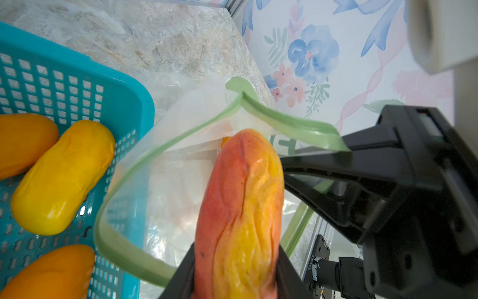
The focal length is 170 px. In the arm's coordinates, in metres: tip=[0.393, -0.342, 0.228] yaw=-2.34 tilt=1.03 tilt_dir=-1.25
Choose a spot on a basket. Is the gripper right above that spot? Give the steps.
Basket: at (77, 77)
Where the gripper would land: (235, 247)
Error right in the image ≈ -0.114 m
Error up in the image ≈ 0.141 m
Image right, in the arm's axes = (cos(yaw), sin(yaw)) = (cos(-2.34), sin(-2.34)) = (-0.696, -0.718)
Image up, in the arm's axes = (-sin(yaw), cos(yaw)) = (0.718, -0.696)
Move = error right · image right + error up · image up = -0.114 · (-0.696, -0.718) + 0.141 · (0.718, -0.696) = (0.181, -0.016) m
Target = tip + move = (0.393, -0.342) + (0.181, -0.016) = (0.574, -0.358) m
Length of the move = √(0.181² + (-0.016)²) = 0.182 m
Lined up (within 0.02 m)? 0.182 ≥ 0.02, so no
